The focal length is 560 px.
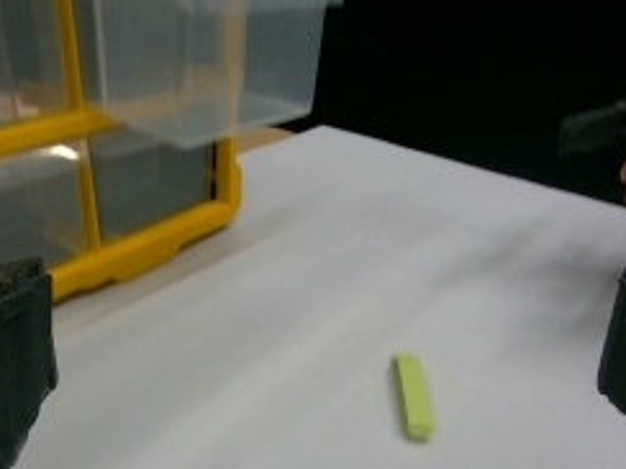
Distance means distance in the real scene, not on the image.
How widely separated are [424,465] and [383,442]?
0.073 ft

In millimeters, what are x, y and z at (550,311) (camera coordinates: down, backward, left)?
(54, -397, -165)

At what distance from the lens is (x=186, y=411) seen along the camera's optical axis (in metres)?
0.28

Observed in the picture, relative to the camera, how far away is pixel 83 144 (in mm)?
329

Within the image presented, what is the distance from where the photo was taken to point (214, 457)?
25.8cm

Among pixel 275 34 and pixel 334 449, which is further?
pixel 275 34

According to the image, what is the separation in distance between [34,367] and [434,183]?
548mm

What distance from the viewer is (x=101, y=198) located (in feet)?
1.18

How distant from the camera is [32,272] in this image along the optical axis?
3.33 inches

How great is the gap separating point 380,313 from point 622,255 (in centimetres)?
24.0

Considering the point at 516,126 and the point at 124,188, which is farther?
the point at 516,126

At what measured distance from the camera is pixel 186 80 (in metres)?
0.27

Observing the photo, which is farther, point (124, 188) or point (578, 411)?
point (124, 188)

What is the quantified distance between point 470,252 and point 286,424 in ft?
0.81

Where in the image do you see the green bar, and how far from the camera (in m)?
(416, 398), 0.292 m

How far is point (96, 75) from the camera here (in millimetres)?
312

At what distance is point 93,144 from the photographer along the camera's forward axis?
1.097 ft

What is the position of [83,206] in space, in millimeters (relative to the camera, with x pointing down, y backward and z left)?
(-18, -350, 148)
